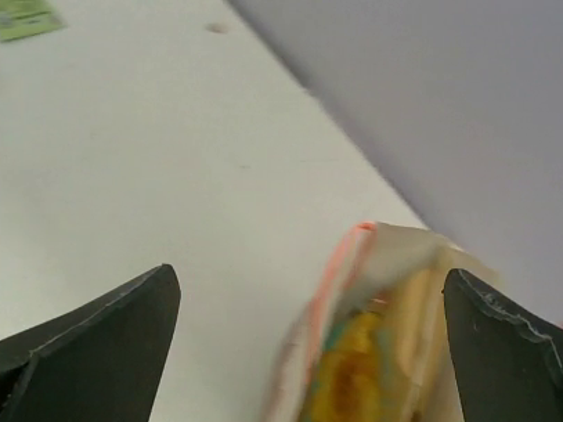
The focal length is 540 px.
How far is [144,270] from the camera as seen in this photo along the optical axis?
631 millimetres

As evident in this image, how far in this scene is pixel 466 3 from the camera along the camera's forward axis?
578mm

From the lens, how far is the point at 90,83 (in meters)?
0.753

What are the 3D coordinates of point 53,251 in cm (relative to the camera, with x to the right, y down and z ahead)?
(-25.0, 4.4, 61.9)

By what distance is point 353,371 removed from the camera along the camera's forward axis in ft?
1.395

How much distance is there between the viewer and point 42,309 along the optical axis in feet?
1.923

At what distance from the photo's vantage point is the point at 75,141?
701 mm

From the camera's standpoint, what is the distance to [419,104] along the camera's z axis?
2.273 ft

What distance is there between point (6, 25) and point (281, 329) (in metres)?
0.553

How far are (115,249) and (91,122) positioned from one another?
187 mm

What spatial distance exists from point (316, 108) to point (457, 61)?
0.853 ft

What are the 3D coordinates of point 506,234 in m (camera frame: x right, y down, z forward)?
(0.288, 0.030, 0.666)

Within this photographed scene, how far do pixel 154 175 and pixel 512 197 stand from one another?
0.445 meters

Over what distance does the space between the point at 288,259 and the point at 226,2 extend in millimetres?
476

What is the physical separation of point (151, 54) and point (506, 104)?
0.502 meters

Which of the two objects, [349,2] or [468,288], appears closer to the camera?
[468,288]

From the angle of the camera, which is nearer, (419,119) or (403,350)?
(403,350)

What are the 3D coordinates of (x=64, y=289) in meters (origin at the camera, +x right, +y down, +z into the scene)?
(-0.230, 0.084, 0.598)

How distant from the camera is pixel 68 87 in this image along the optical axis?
742 mm

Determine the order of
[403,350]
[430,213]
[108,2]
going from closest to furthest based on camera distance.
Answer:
[403,350] → [430,213] → [108,2]

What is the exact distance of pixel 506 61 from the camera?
0.568 m

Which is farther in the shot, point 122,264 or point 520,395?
point 122,264

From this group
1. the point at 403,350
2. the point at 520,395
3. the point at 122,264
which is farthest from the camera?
the point at 122,264
